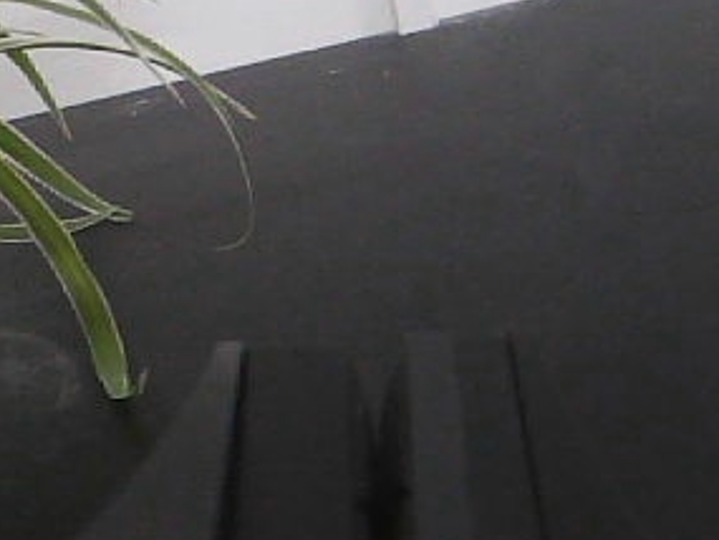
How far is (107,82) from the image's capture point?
827mm

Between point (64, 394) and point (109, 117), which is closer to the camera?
point (64, 394)

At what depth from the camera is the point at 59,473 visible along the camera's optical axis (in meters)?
0.461

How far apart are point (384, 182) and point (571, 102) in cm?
12.2

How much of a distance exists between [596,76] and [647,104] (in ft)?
0.185

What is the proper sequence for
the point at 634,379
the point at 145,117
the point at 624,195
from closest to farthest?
the point at 634,379, the point at 624,195, the point at 145,117

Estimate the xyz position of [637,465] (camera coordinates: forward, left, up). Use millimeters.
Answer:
(405, -88, -61)

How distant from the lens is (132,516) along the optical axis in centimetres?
9.3

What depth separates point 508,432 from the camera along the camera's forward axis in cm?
10.2

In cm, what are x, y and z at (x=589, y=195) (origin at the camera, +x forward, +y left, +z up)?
(57.3, -10.6, 3.4)

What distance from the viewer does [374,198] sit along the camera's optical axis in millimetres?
614

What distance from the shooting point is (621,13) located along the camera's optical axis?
0.781 m

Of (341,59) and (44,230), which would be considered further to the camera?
(341,59)

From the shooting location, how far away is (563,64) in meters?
0.723

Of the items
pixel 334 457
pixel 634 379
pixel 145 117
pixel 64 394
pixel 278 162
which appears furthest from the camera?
pixel 145 117

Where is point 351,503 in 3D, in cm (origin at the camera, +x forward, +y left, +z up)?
(9.7, 0.0, -1.7)

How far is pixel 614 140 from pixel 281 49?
0.963 feet

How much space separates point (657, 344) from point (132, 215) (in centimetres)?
29.9

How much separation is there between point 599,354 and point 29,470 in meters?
0.211

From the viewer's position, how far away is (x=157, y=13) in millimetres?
813

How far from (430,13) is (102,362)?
1.345ft

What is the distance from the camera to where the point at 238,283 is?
563mm
